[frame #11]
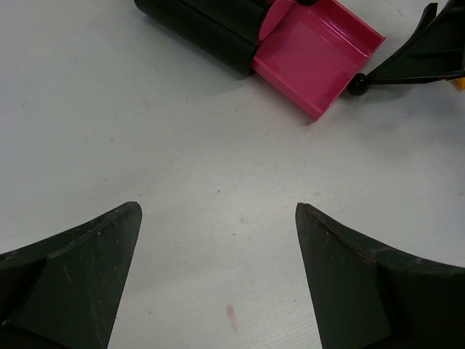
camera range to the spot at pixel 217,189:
35.3 centimetres.
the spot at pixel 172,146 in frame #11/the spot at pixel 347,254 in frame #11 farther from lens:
The spot at pixel 172,146 in frame #11.
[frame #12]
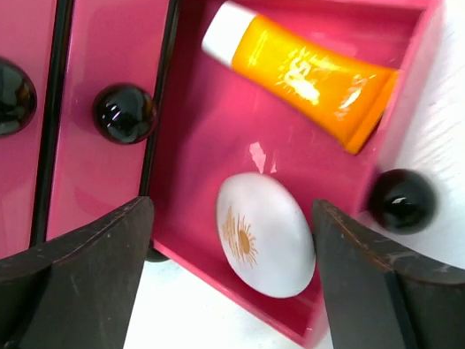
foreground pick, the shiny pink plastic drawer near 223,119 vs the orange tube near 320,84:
The orange tube.
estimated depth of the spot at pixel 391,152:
16.5 centimetres.
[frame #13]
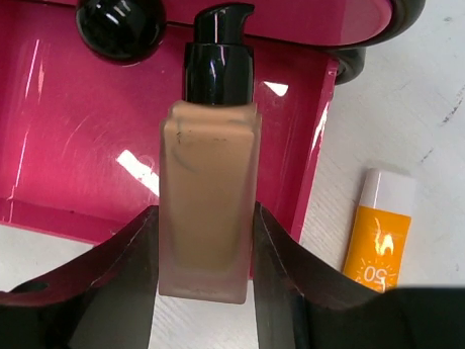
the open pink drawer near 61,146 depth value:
21.6 centimetres.
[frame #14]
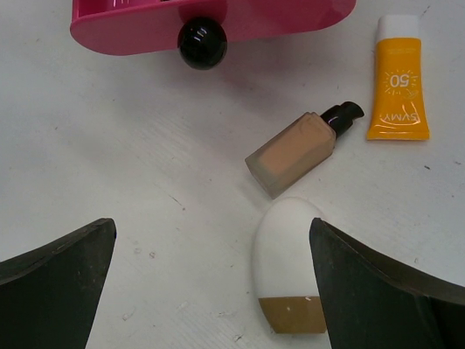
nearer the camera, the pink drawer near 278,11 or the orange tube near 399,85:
The pink drawer.
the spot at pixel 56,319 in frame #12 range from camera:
7.9 centimetres.
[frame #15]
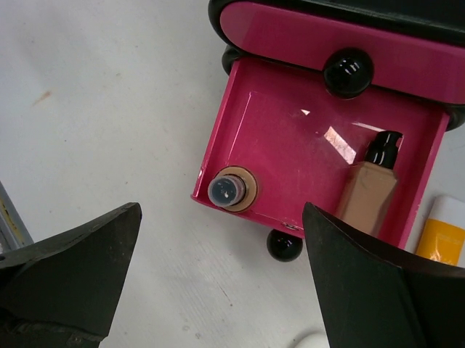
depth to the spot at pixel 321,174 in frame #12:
19.9 centimetres.
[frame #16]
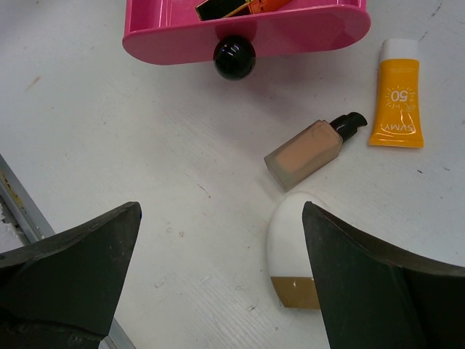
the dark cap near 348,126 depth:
26.3 centimetres.
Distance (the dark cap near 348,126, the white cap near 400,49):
10.2 centimetres.
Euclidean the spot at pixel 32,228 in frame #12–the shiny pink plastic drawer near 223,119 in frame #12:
13.2 centimetres.
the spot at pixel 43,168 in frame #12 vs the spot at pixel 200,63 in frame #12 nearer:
The spot at pixel 43,168 in frame #12.
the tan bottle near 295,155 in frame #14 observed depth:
26.6 centimetres.
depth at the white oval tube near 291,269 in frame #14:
24.0 centimetres.
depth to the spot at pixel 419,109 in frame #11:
42.0 centimetres.
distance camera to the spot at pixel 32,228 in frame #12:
16.6 centimetres.
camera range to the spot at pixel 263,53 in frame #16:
21.7 centimetres.
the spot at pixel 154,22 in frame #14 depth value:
21.2 centimetres.
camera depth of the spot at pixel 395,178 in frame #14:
27.1 centimetres.
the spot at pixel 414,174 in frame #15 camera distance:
22.1 centimetres.
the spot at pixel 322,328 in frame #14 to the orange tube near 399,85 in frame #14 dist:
19.8 centimetres.
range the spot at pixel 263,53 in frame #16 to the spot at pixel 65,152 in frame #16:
29.6 centimetres.
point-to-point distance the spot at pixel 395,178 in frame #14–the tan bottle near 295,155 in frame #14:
8.2 centimetres.
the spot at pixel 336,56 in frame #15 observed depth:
17.0 centimetres.
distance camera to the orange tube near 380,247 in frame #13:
26.2 centimetres.
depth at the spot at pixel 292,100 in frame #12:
19.5 centimetres.
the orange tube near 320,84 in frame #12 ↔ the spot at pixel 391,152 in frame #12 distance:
5.0 centimetres.
